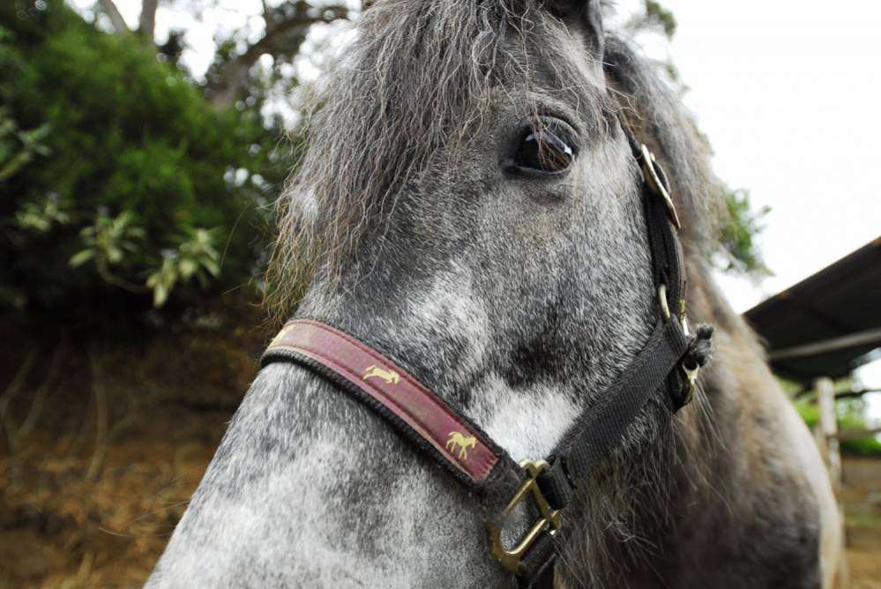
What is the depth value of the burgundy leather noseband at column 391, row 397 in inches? I'd say 17.1 inches.
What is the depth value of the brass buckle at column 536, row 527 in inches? I'd say 18.3 inches.
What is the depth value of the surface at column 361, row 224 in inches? I'd say 19.0 inches.
